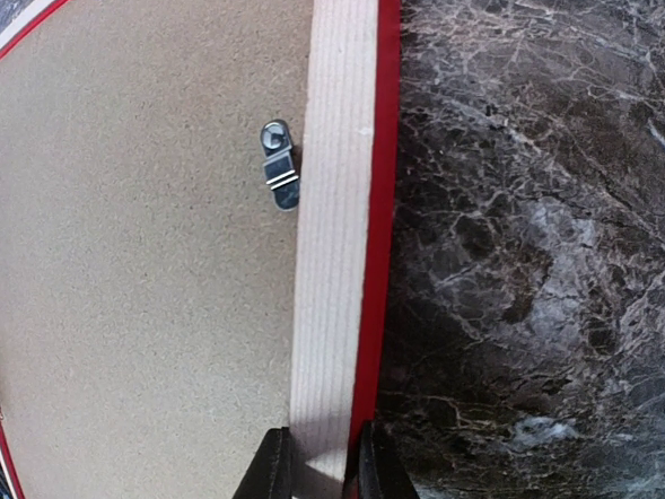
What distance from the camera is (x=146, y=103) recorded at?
0.12m

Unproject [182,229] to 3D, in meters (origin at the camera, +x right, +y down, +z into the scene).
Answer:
(-0.048, -0.006, 0.116)

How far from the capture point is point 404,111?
0.304ft

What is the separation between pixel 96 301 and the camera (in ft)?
0.46

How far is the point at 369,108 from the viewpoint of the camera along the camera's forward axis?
0.08 meters

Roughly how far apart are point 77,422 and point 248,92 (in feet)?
0.61

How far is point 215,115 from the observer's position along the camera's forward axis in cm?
10.8

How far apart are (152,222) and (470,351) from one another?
0.11 meters

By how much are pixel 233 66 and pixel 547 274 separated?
0.338 ft

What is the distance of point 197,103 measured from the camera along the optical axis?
0.11 m

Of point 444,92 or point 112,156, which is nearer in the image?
point 444,92

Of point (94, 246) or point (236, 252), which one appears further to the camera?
point (94, 246)

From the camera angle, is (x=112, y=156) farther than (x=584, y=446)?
Yes

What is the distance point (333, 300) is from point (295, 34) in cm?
7.3

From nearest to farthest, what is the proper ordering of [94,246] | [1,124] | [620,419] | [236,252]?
[620,419] < [236,252] < [94,246] < [1,124]

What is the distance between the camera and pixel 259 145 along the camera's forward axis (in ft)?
0.34

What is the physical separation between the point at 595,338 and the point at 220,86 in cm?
12.3

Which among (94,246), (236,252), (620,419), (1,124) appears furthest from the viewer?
(1,124)

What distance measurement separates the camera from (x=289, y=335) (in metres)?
0.10

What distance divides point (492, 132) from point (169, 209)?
9.8 cm

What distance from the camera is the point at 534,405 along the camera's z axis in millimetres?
83

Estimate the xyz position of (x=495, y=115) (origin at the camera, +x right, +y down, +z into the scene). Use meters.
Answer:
(0.039, -0.032, 0.083)

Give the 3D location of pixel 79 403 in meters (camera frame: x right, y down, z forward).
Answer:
(-0.128, 0.078, 0.156)
